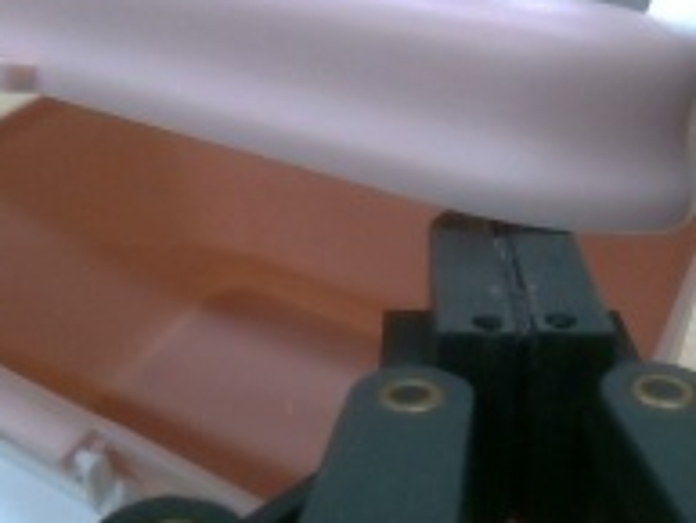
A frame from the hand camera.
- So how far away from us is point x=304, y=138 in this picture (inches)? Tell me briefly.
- Relative to the camera, point x=304, y=138 sits at a depth of 3.8 inches.
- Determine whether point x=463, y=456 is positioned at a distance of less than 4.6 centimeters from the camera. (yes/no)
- No.
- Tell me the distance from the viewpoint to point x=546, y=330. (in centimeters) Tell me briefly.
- Point x=546, y=330 has a depth from the camera of 7.4 centimeters.
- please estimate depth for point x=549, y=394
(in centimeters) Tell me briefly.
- Point x=549, y=394 sits 7.5 centimeters from the camera.
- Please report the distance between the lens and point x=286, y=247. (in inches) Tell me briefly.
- The depth of point x=286, y=247 is 13.6 inches.
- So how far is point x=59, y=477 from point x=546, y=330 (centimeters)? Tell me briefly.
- Measured in 3D, the distance from point x=59, y=477 to point x=546, y=330 is 12.4 centimeters.
